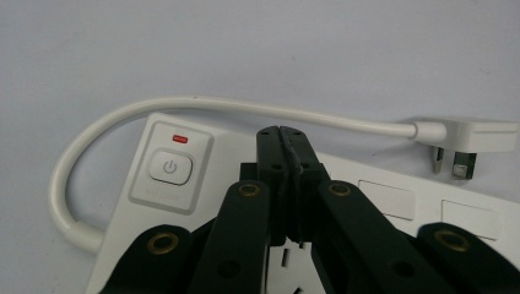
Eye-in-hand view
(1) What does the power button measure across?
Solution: Best guess: 12 millimeters.
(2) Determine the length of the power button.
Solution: around 18 millimeters
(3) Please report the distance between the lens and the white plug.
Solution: Roughly 133 millimeters.
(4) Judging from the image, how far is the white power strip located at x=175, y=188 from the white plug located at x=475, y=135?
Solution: approx 148 millimeters
